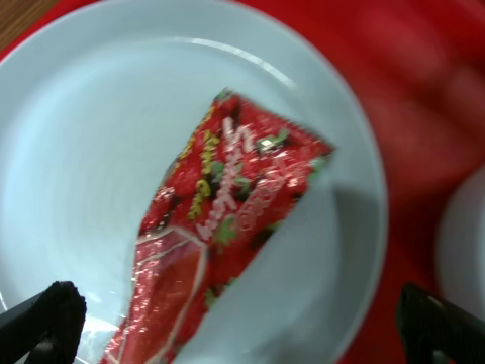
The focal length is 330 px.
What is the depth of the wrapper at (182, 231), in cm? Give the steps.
Physical size ≈ 4.5 cm
Edges: (148, 209), (242, 270)
Size in pixels = √((242 - 148)² + (270 - 209)²) = 112 px
Distance from the camera = focal length · physical size / size in pixels = 330 · 4.5 / 112 = 13.3 cm
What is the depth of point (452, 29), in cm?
15.6
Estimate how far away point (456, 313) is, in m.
0.072
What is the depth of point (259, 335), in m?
0.142
